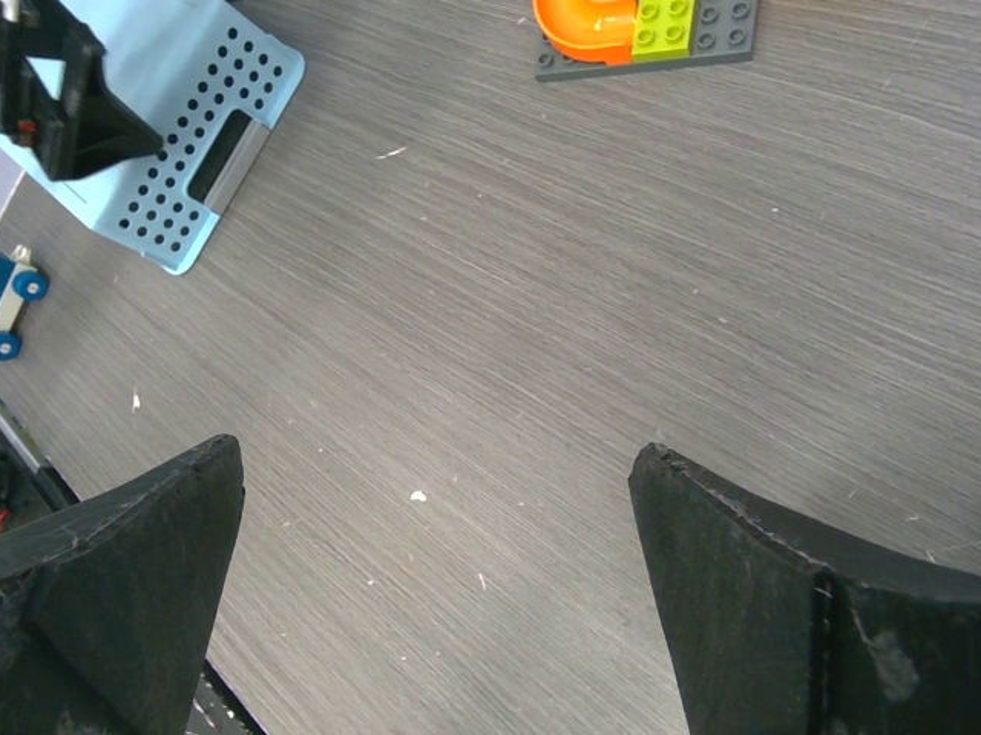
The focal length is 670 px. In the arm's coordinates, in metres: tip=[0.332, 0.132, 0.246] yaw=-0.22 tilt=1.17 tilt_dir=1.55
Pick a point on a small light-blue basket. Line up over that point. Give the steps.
Small light-blue basket: pixel (196, 65)
Spot straight below the gripper: (627, 506)
Offset right in the picture ≈ -0.265 m
Offset up in the picture ≈ 0.314 m
Picture right, in the arm's axes = (cos(yaw), sin(yaw)) = (cos(-0.22), sin(-0.22)) = (0.976, -0.218)
Picture up, in the arm's axes = (-sin(yaw), cos(yaw)) = (0.218, 0.976)
Move = offset right × picture right + offset up × picture up = -0.265 × (0.976, -0.218) + 0.314 × (0.218, 0.976) = (-0.190, 0.364) m
Goal = tip + move = (0.332, 0.132) + (-0.190, 0.364) = (0.142, 0.496) m
Distance to move = √((-0.190)² + 0.364²) = 0.411 m
Lined up before the move (within 0.02 m)? 0.411 ≥ 0.02, so no
